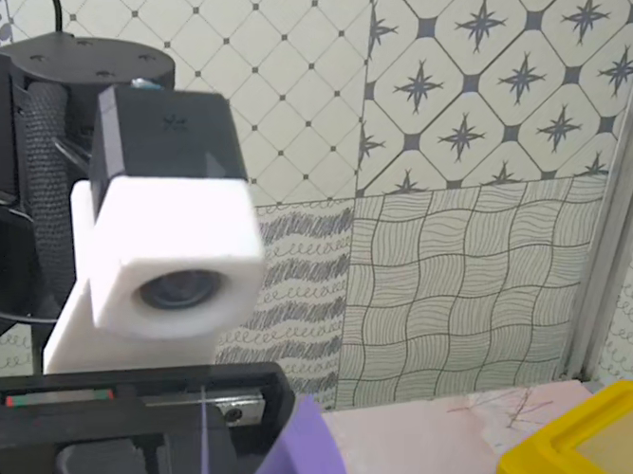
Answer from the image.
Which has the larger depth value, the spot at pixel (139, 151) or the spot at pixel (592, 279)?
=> spot at pixel (592, 279)
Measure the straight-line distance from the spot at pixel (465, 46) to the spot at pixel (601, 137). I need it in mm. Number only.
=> 217
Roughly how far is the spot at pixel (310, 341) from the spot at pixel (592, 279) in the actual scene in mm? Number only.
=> 373
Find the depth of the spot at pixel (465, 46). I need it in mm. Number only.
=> 733
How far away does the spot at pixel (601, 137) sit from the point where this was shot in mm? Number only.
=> 835
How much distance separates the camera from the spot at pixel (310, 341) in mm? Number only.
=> 829
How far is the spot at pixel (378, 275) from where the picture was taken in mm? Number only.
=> 817
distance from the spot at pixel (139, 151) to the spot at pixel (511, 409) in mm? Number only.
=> 809
